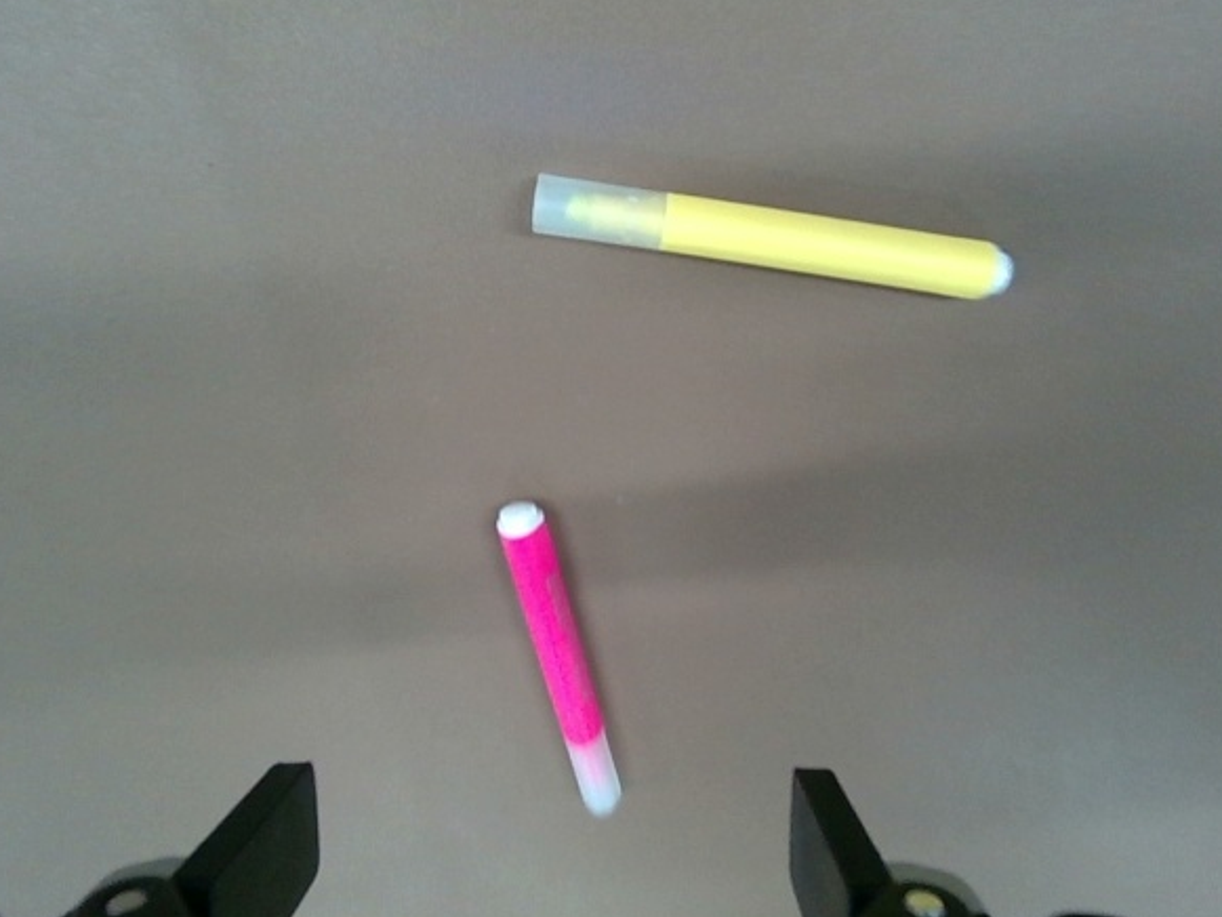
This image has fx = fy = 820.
End to end, the yellow pen near (573, 207) spans about 5.2 inches.
The breadth of the yellow pen near (573, 207) is about 0.6 inches.
Comparing the yellow pen near (573, 207) and the magenta pen near (524, 537), the smaller distance from the camera belongs to the yellow pen.
